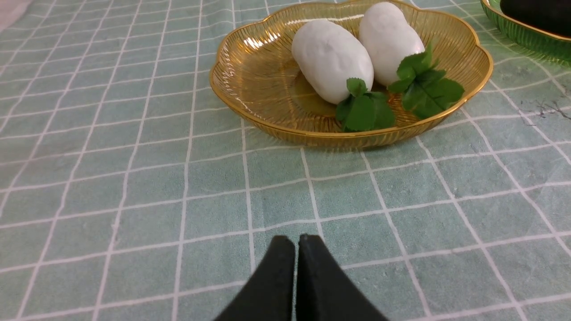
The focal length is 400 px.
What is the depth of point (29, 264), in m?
0.271
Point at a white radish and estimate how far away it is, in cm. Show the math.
Position in the image: (332, 58)
Edge pixels: (306, 78), (359, 42)
Size in the image = sqrt((359 - 306)**2 + (78 - 42)**2) = 64 px
True size ~ 5.6 cm
Distance from the camera = focal length * true size / size in the image = 400 * 5.6 / 64 = 35.0 cm
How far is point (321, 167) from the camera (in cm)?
31.3
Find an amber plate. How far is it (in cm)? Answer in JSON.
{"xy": [258, 83], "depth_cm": 41.1}
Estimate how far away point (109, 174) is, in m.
0.331
